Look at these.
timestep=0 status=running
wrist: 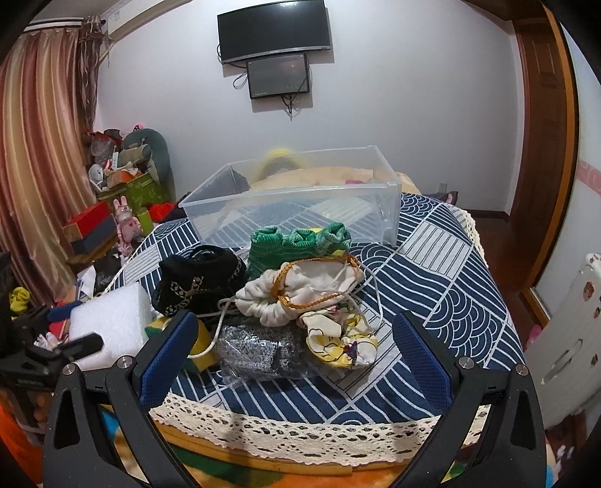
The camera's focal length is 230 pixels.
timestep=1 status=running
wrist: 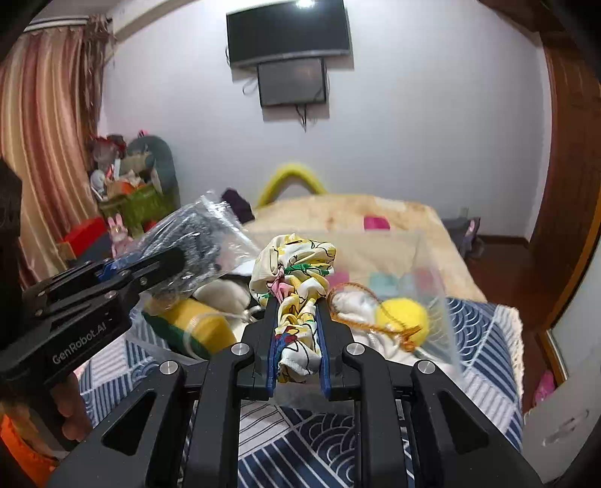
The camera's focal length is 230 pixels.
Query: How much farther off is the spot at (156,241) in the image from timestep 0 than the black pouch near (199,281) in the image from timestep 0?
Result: Approximately 7.9 in.
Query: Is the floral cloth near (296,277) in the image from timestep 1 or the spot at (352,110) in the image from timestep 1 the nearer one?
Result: The floral cloth near (296,277) in the image from timestep 1.
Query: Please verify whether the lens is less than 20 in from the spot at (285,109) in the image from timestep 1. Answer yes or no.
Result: No.
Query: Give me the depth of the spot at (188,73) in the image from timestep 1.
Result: Approximately 43.9 in.
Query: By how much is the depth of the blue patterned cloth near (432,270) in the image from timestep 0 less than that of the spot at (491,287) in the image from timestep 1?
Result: 33.9 in.
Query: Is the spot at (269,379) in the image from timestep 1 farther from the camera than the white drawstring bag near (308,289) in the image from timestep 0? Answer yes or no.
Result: No.
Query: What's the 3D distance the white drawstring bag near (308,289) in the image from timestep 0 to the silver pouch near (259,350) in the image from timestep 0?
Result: Approximately 2.1 in.
